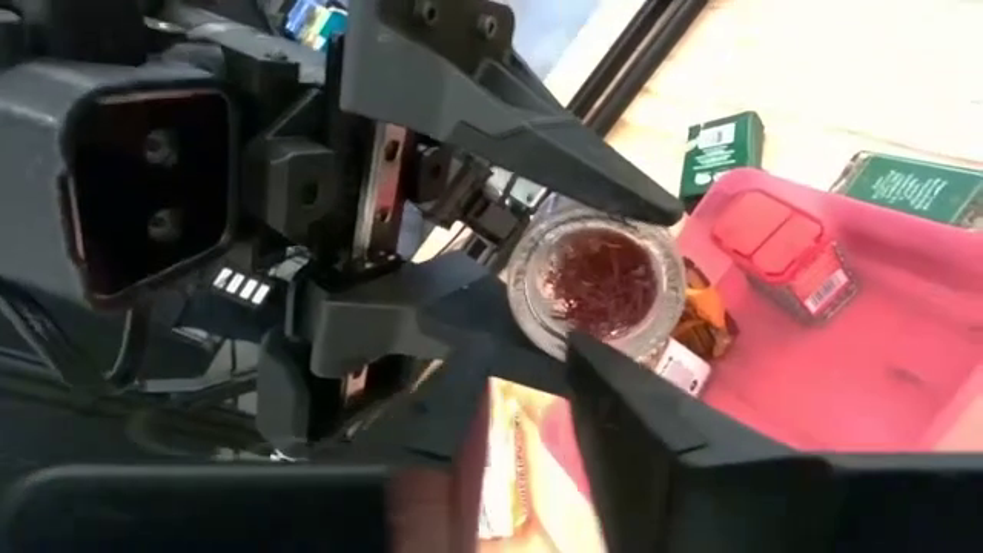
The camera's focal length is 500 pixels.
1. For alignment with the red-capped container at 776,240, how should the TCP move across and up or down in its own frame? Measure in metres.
right: 0.164, down: 0.032
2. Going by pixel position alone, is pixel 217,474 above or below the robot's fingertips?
below
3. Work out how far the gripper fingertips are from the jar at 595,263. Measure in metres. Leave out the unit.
0.026
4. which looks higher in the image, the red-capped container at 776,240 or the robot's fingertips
the red-capped container at 776,240
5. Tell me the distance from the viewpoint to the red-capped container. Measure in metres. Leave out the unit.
0.303
